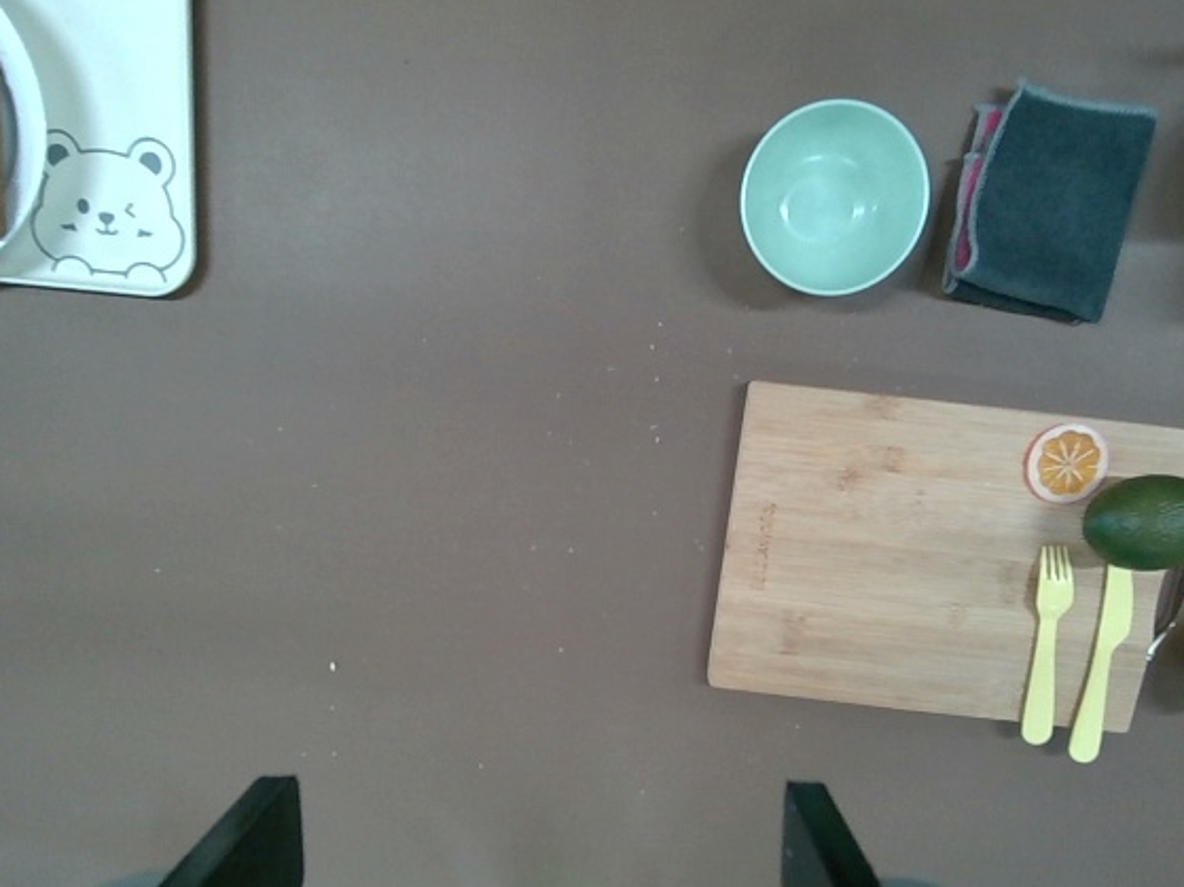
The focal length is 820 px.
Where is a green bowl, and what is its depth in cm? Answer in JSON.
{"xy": [837, 176], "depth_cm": 55.3}
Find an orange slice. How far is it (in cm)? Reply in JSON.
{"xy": [1068, 458], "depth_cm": 58.3}
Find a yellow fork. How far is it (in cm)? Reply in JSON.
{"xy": [1053, 572], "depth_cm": 59.7}
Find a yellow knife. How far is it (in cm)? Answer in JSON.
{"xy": [1115, 617], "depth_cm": 60.6}
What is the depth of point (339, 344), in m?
0.62
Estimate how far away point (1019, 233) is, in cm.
54.7
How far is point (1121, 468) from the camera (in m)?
0.58
